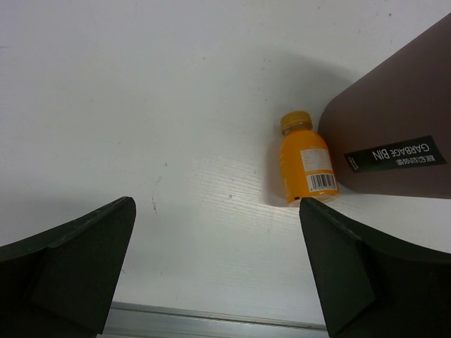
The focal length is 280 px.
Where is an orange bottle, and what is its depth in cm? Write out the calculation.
Location: (304, 158)
Endpoints: (279, 162), (328, 152)
Size in pixels = sqrt((328 - 279)^2 + (162 - 152)^2) = 50 px
True size: about 5.8 cm
Depth = focal length * true size / size in pixels = 280 * 5.8 / 50 = 32.5 cm
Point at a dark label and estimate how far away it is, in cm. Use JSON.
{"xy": [418, 151], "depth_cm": 23.0}
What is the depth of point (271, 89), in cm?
38.4
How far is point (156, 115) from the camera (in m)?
0.348
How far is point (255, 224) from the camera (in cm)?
35.9
